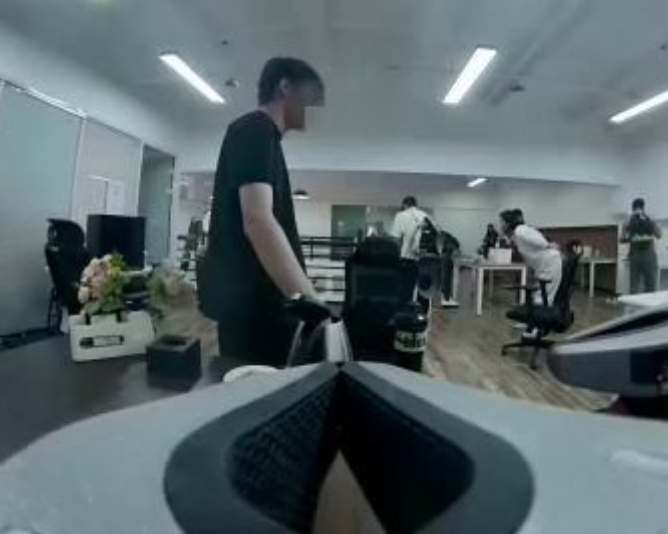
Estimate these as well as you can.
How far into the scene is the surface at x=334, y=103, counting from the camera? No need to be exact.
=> 433 cm
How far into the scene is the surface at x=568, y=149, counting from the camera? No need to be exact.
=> 432 cm
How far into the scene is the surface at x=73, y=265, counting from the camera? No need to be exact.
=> 147 cm
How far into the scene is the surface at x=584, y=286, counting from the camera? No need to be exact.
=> 539 cm
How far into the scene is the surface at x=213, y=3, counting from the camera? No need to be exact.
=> 257 cm
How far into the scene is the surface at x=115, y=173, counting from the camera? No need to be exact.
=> 333 cm
